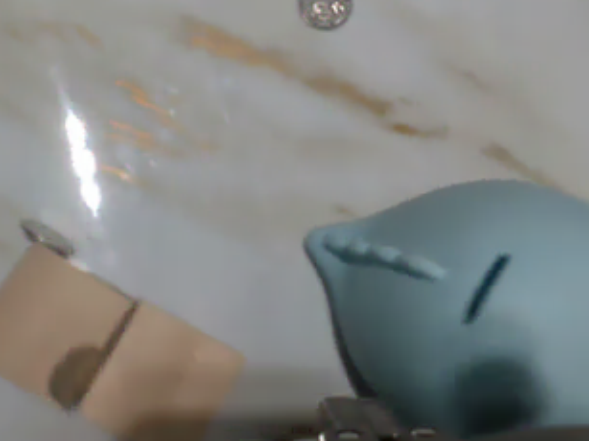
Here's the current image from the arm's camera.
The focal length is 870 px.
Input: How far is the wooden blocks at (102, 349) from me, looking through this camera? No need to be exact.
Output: 33 centimetres.
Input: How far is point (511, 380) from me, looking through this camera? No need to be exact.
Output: 30 centimetres.
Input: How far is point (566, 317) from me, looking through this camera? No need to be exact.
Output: 30 centimetres.
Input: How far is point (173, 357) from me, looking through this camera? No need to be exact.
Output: 33 centimetres.
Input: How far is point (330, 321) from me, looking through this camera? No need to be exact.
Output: 40 centimetres.
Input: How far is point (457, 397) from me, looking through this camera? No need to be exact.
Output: 31 centimetres.
